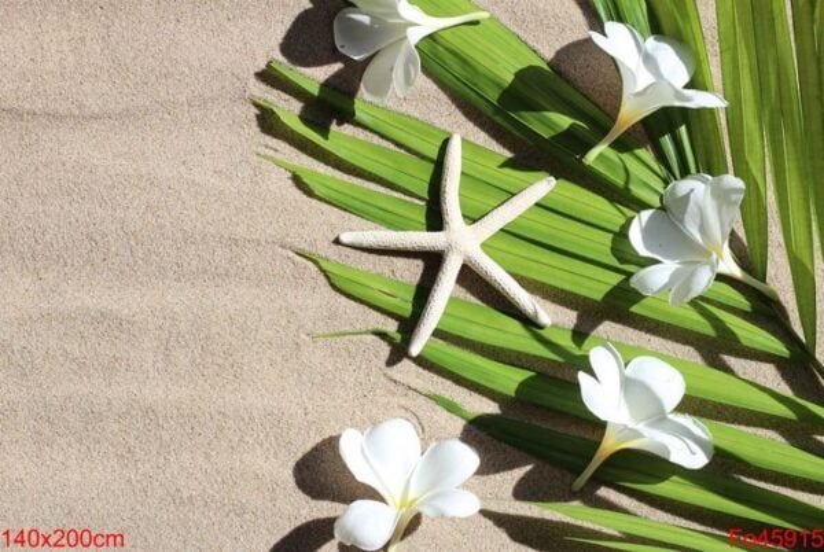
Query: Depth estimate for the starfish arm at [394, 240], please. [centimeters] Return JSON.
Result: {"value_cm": 84.1}
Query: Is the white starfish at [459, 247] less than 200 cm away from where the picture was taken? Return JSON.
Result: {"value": true}
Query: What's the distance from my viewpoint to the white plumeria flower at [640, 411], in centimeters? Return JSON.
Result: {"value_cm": 81.9}
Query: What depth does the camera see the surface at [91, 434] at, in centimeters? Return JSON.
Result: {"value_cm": 83.5}
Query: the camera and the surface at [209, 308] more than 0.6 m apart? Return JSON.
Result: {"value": true}
